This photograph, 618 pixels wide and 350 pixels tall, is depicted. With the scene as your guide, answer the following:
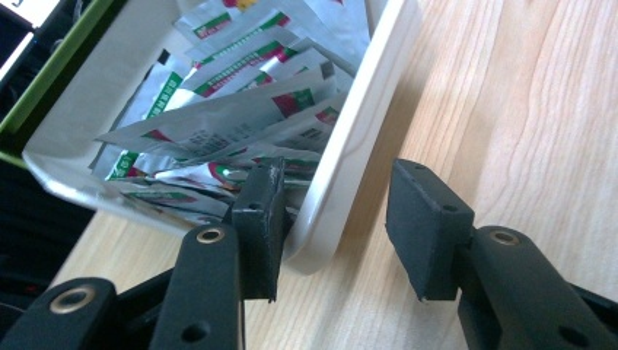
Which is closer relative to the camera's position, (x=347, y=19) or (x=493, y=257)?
(x=493, y=257)

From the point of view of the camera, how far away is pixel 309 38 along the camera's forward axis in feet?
0.453

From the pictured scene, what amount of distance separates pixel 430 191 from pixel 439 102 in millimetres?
95

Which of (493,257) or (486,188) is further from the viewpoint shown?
(486,188)

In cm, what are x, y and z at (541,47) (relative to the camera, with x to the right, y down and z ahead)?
(10.2, -5.6, 13.8)

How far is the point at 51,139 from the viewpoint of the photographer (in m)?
0.165

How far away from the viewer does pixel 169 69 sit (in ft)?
0.636

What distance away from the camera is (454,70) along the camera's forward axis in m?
0.163

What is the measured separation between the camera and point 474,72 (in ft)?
0.507

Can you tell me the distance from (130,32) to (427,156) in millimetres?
184

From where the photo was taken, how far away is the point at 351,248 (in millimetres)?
152

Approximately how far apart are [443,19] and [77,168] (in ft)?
0.731

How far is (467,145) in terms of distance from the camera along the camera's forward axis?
0.456 ft

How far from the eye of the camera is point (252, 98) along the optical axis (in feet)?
0.426

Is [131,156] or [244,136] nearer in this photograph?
[244,136]

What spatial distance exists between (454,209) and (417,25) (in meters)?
0.101

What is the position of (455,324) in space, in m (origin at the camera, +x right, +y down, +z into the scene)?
(0.052, 0.053, 0.111)
